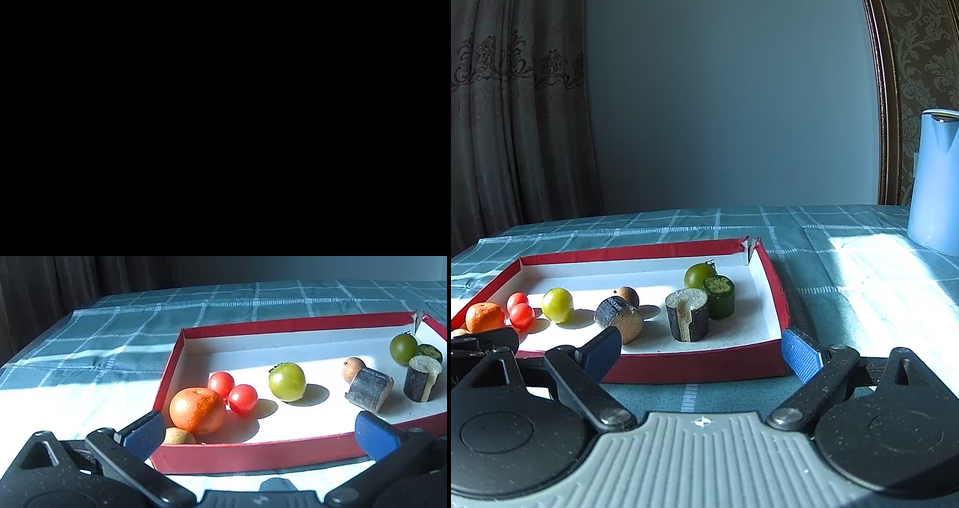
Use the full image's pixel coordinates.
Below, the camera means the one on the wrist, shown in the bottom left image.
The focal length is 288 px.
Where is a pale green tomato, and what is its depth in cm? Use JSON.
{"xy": [287, 382], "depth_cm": 24.7}
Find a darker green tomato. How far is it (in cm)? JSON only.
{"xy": [403, 348], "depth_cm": 28.8}
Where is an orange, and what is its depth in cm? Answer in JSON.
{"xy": [197, 411], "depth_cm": 20.3}
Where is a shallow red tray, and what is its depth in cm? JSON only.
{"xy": [253, 459], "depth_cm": 17.9}
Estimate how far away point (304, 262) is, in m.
1.155
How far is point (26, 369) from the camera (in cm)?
31.9
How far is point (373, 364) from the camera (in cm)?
30.8
